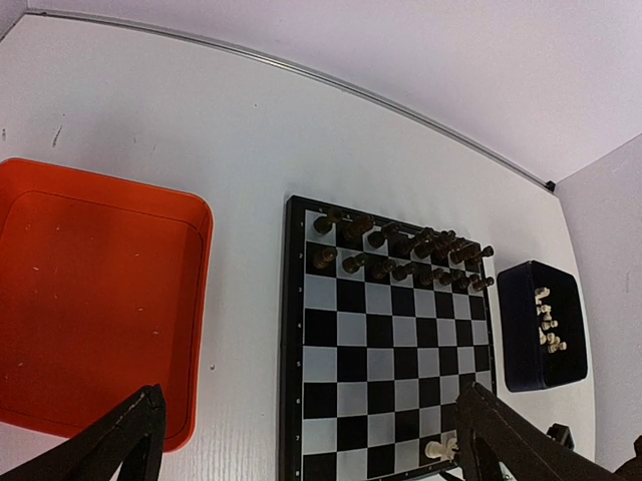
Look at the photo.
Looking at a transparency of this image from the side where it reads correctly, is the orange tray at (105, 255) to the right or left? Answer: Left
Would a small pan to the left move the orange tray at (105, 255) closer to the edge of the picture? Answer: No
